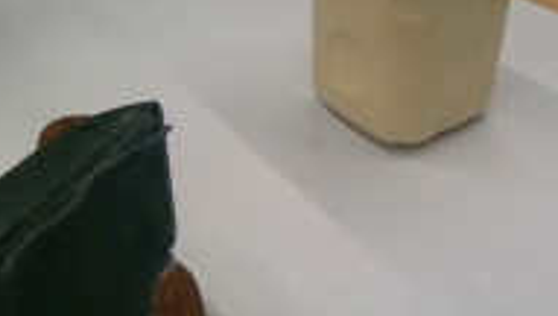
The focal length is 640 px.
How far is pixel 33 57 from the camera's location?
1.358 feet

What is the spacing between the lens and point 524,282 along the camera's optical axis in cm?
24.8

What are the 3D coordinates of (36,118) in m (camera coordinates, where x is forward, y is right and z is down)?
(0.359, -0.122, -0.022)

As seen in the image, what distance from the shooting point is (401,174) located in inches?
12.14

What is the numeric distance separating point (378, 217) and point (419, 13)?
0.093 m

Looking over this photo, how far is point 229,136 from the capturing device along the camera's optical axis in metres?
0.340

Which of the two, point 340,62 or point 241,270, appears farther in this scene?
point 340,62

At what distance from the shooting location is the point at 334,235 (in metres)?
0.278

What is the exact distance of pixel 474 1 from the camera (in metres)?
0.282

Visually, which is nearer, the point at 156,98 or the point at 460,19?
the point at 460,19

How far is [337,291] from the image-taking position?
254 millimetres

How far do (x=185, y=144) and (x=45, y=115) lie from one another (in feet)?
0.261

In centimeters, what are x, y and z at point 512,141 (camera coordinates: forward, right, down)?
(32.6, 12.5, -0.8)

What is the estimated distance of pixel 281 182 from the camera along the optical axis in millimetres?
307

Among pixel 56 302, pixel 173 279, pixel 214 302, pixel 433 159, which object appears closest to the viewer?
pixel 56 302

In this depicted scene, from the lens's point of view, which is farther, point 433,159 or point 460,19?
point 433,159

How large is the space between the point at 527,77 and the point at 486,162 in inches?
3.95

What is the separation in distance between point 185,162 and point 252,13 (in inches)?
6.95

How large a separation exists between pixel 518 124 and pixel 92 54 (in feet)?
0.858

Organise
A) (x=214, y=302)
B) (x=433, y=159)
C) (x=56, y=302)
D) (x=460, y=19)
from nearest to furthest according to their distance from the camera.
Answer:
(x=56, y=302) < (x=214, y=302) < (x=460, y=19) < (x=433, y=159)

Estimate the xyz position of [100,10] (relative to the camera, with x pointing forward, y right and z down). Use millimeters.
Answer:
(469, -122, -105)

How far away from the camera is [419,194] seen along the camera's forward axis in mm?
296

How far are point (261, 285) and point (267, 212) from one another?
0.137ft
